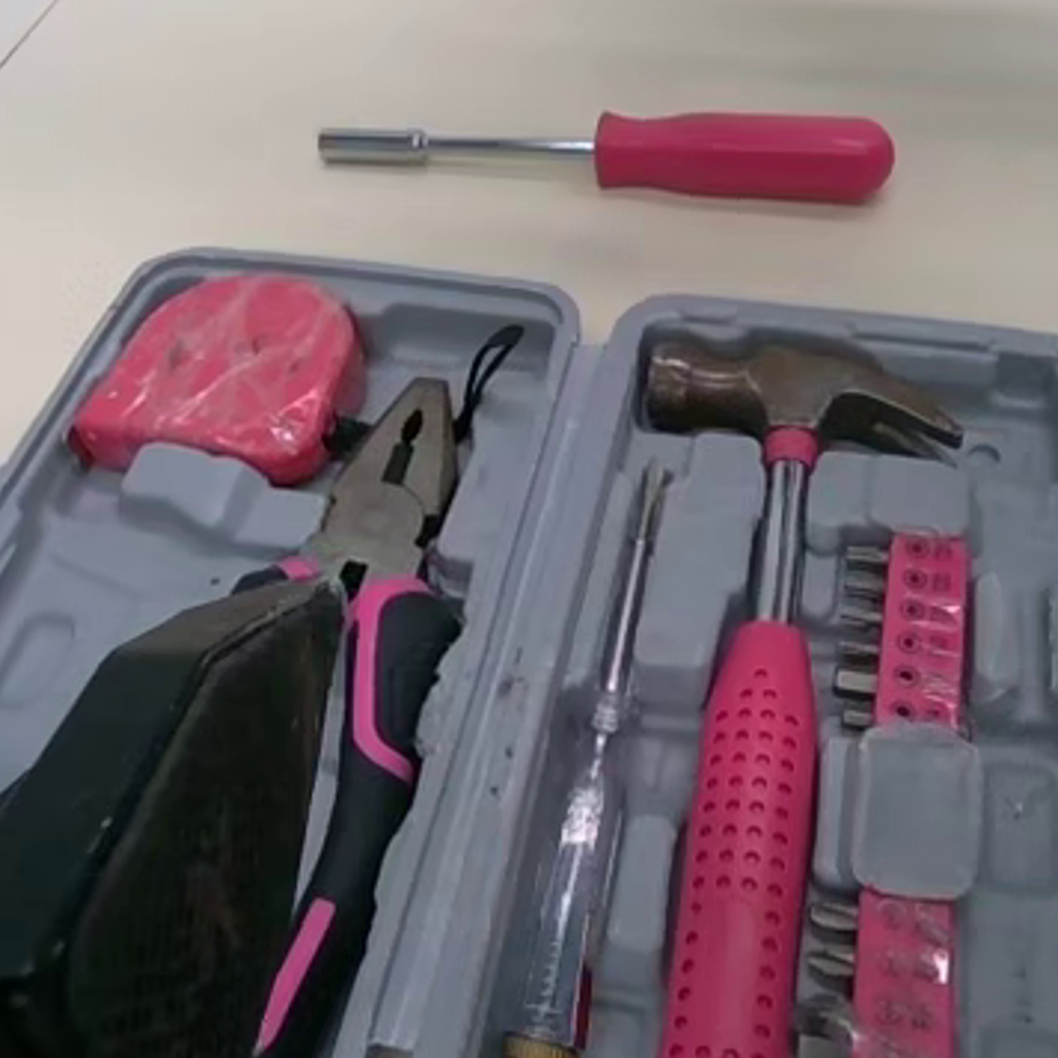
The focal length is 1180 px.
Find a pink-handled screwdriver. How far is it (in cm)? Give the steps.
Location: (726, 156)
Edge pixels: (319, 140), (892, 162)
Span in the image = √((892 - 319)² + (162 - 140)²) = 573 px
Actual span ≈ 17.0 cm
Distance from the camera = focal length · actual span / span in the image = 1180 · 17.0 / 573 = 35.0 cm
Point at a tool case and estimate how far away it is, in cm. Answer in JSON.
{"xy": [13, 572], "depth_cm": 25.2}
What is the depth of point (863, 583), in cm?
24.5
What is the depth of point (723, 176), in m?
0.338
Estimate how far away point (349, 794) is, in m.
0.215
